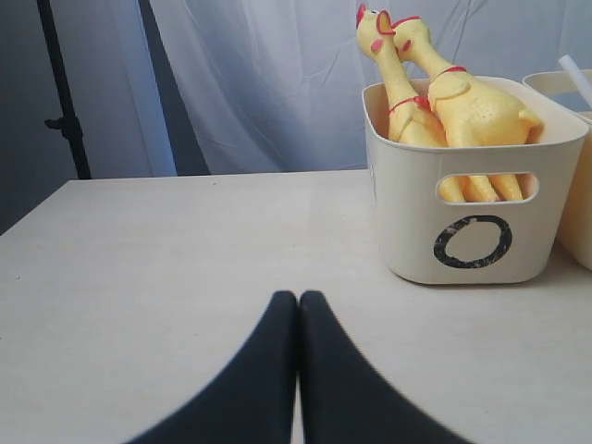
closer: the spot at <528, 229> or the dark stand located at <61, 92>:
the spot at <528, 229>
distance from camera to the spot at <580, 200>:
41.9 cm
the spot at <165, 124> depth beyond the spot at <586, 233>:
62.4 cm
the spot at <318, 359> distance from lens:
8.3 cm
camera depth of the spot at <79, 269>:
50.4 cm
